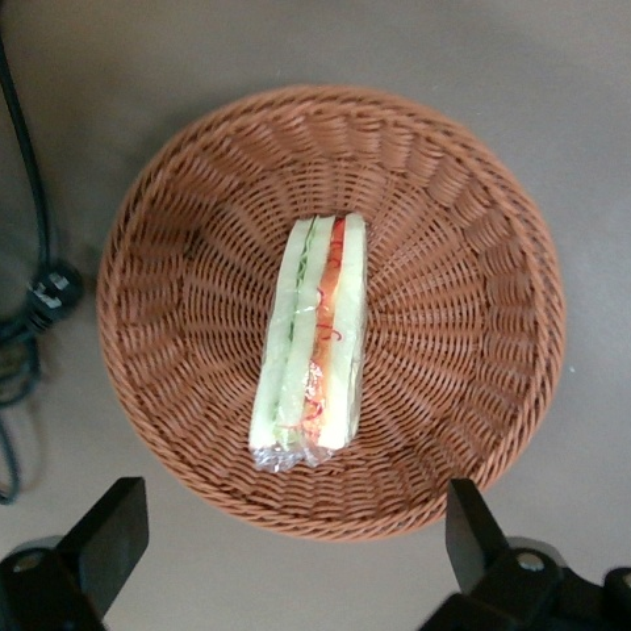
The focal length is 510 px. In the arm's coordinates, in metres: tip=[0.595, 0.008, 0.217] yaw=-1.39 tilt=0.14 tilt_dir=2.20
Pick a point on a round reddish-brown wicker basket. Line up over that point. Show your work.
Round reddish-brown wicker basket: at (178, 237)
Going straight down, the gripper lands at: (338, 379)
Offset right in the picture ≈ -0.119 m
Offset up in the picture ≈ 0.067 m
Picture right, in the arm's axes = (cos(yaw), sin(yaw)) = (cos(-1.39), sin(-1.39)) = (0.180, -0.984)
Picture up, in the arm's axes = (-sin(yaw), cos(yaw)) = (0.984, 0.180)
Move = offset right · picture right + offset up · picture up = -0.119 · (0.180, -0.984) + 0.067 · (0.984, 0.180) = (0.045, 0.129) m
New position = tip + move = (0.595, 0.008) + (0.045, 0.129) = (0.640, 0.137) m
Length of the move = √(0.045² + 0.129²) = 0.137 m
Lined up to begin with (within 0.02 m)? 0.137 ≥ 0.02, so no
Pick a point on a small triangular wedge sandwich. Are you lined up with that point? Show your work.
Small triangular wedge sandwich: at (310, 345)
Going straight down, the gripper lands at: (338, 379)
Offset right in the picture ≈ -0.016 m
Offset up in the picture ≈ 0.014 m
Picture right, in the arm's axes = (cos(yaw), sin(yaw)) = (cos(-1.39), sin(-1.39)) = (0.180, -0.984)
Picture up, in the arm's axes = (-sin(yaw), cos(yaw)) = (0.984, 0.180)
Move = offset right · picture right + offset up · picture up = -0.016 · (0.180, -0.984) + 0.014 · (0.984, 0.180) = (0.011, 0.018) m
New position = tip + move = (0.595, 0.008) + (0.011, 0.018) = (0.606, 0.026) m
Length of the move = √(0.011² + 0.018²) = 0.021 m
Lined up (within 0.02 m)? 0.021 ≥ 0.02, so no
